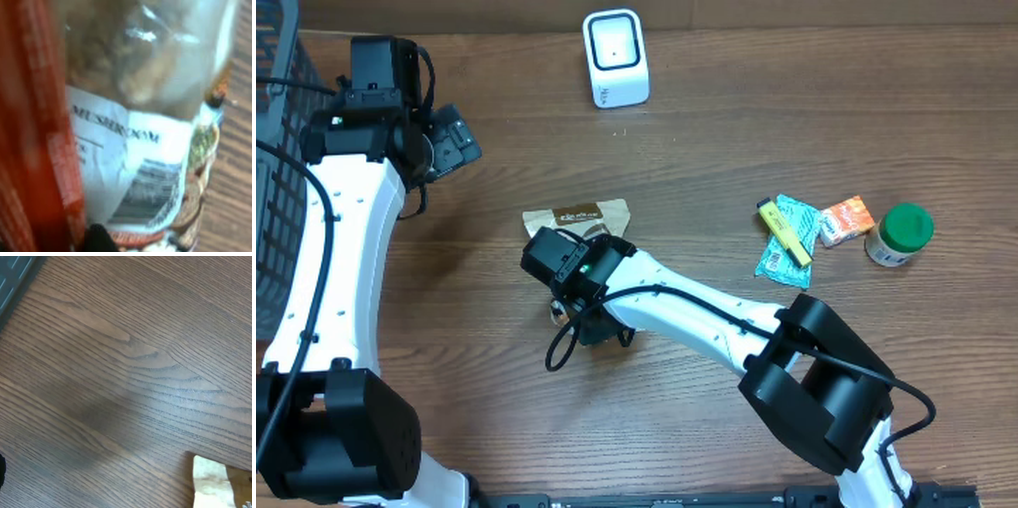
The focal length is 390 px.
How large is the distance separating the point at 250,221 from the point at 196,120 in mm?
68

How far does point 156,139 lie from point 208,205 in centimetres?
6.0

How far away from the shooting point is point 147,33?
76 mm

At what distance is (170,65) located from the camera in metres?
0.08

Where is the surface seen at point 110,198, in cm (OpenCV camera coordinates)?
(-0.4, 1.6, 8.8)

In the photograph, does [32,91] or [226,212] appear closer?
[32,91]

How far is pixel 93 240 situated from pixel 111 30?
43mm

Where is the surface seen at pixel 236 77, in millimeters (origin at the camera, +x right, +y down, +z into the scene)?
(32, -14, 121)

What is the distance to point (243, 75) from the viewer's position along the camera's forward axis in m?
0.12

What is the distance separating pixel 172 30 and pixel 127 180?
0.03 meters

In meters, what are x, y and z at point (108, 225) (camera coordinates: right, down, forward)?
(-0.004, 0.022, 0.091)

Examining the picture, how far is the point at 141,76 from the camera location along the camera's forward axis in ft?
0.26

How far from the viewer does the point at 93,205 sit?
0.287 ft

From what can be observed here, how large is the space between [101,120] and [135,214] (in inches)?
1.02

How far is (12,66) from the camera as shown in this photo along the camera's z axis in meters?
0.07

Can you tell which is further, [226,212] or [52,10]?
[226,212]

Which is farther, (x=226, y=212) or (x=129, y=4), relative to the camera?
(x=226, y=212)

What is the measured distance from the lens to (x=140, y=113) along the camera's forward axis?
8.0 centimetres

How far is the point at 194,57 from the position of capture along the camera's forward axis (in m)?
0.08

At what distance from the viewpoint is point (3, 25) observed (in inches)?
2.88
